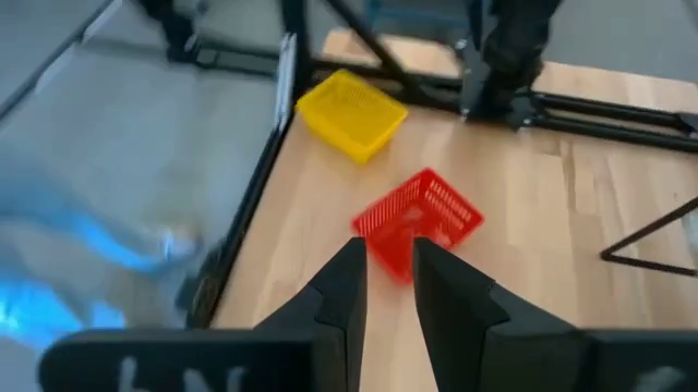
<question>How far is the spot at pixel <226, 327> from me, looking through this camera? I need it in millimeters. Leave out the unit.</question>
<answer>444</answer>
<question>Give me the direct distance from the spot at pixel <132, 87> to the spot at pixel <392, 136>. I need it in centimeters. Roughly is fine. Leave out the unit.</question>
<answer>161</answer>
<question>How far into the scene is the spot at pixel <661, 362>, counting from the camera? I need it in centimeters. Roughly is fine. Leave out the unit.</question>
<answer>3</answer>
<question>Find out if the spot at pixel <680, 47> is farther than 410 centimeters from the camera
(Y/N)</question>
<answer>N.</answer>
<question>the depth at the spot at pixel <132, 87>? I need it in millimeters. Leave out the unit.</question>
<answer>1687</answer>
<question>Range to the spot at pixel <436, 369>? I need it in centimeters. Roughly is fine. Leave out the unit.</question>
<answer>8</answer>
